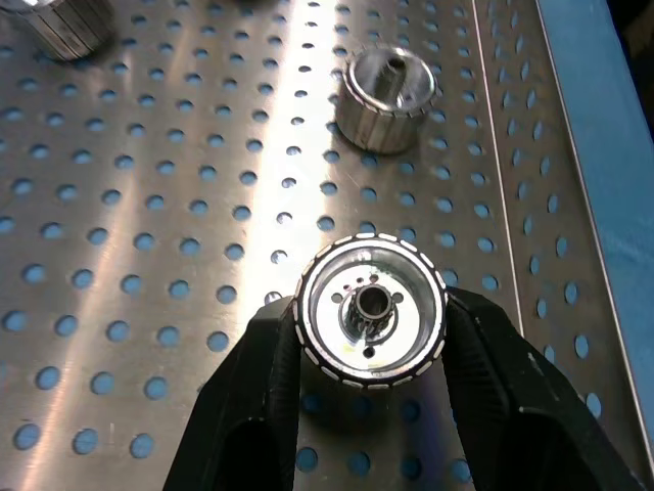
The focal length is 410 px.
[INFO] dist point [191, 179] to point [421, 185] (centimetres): 8.4
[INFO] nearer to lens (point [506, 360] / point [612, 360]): point [506, 360]
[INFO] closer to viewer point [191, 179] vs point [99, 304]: point [99, 304]
